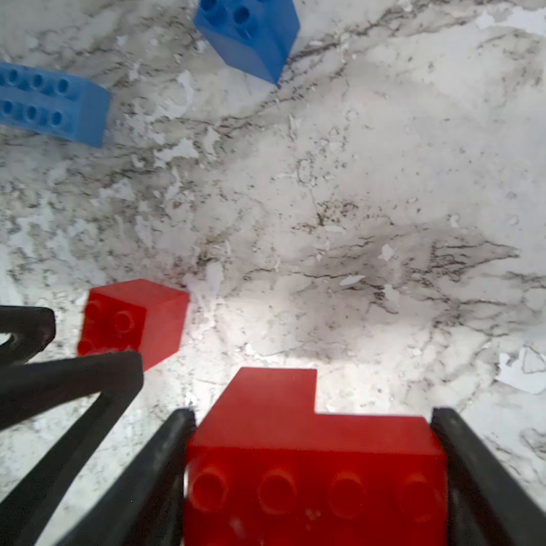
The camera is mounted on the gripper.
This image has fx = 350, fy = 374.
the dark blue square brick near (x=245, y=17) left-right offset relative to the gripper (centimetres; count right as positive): -2.7
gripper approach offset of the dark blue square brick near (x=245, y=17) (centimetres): 10.9
